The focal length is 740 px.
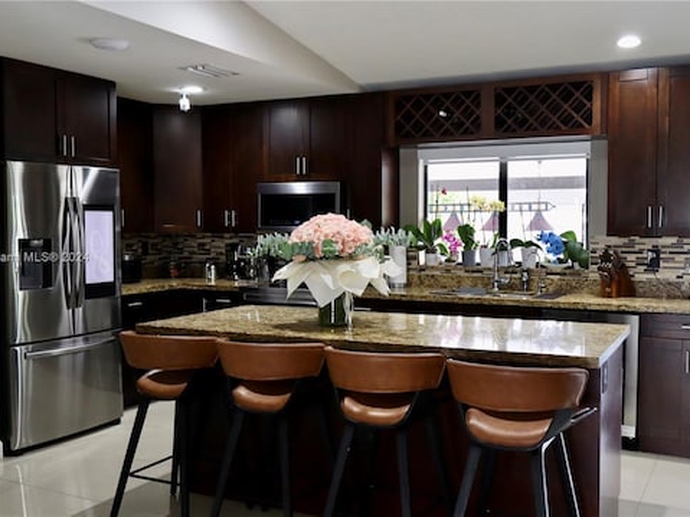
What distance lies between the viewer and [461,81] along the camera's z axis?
5.45 metres

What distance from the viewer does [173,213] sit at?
6318mm

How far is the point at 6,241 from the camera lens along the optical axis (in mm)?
4494

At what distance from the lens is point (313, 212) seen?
19.4ft

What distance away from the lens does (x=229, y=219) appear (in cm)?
633

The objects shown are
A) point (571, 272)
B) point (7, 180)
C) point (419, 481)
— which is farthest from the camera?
point (571, 272)

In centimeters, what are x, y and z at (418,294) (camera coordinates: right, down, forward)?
(52, 25, 519)

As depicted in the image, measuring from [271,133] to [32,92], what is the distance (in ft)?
6.45

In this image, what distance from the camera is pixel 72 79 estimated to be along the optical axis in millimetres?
4948

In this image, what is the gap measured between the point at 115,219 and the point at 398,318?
2.45 m

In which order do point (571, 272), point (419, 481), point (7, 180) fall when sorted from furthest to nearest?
point (571, 272) > point (7, 180) > point (419, 481)

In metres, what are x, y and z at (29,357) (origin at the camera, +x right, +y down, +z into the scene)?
(-1.95, 0.62, 4.62)

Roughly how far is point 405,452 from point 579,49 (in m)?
3.04

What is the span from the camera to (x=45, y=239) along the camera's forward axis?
185 inches

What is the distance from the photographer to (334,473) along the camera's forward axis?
292 cm

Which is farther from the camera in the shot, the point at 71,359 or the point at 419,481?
the point at 71,359

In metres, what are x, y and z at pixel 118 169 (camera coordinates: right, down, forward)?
(-1.70, -0.67, 5.61)

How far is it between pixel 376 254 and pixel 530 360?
961 mm

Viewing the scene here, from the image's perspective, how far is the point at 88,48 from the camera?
4282mm

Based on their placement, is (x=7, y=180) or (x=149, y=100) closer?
(x=7, y=180)

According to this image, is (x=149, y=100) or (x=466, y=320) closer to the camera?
(x=466, y=320)

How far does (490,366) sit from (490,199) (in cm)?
317

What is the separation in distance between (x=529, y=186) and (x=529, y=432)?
3341 millimetres
